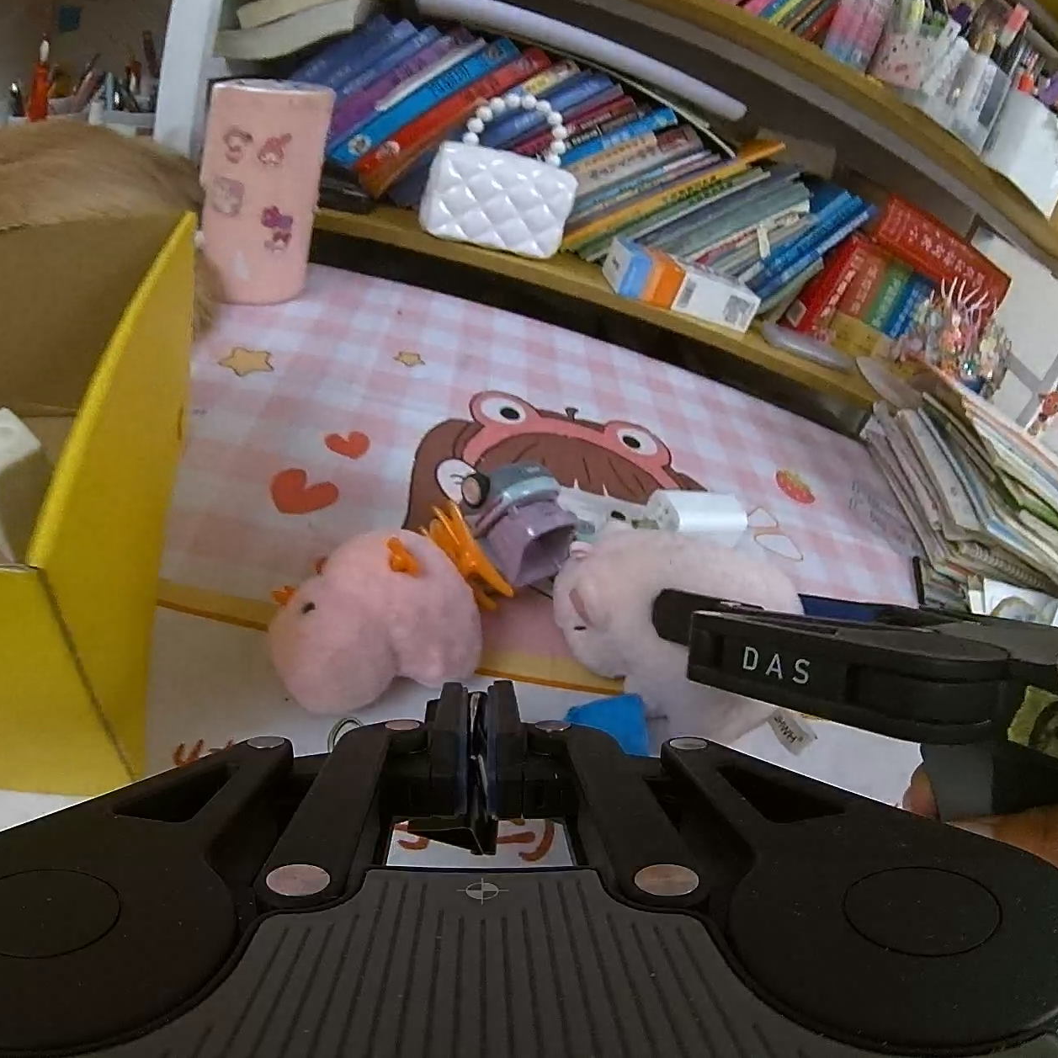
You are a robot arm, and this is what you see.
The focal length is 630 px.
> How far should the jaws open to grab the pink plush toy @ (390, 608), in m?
0.051
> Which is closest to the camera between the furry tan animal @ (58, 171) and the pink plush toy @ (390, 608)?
pink plush toy
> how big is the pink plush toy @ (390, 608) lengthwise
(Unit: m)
0.072
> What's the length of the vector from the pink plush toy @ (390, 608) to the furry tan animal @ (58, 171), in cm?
38.4
